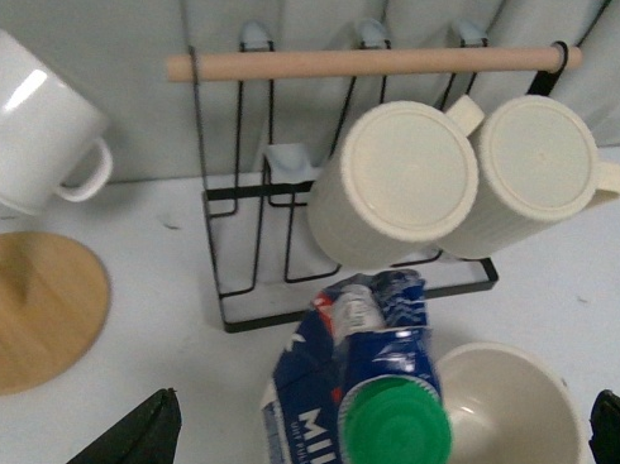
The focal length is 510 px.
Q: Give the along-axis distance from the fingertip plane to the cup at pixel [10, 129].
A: ~16.8 cm
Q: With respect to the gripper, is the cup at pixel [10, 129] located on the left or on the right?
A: left
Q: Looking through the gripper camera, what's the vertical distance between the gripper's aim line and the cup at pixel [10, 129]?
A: up: 1.5 cm
